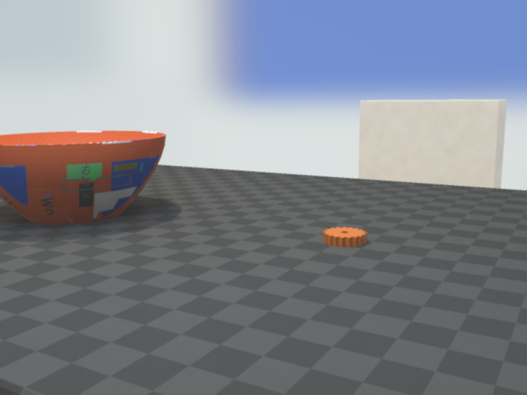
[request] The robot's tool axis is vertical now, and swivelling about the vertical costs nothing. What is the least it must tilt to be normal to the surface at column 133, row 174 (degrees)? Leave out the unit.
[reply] 61
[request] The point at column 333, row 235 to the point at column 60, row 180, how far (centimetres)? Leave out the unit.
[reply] 26
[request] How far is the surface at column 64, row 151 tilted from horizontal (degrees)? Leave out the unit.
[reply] 81
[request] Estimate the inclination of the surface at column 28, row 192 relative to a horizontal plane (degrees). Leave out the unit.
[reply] 56
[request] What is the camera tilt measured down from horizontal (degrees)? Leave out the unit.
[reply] 11
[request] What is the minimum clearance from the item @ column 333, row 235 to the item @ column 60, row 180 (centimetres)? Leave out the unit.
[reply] 20
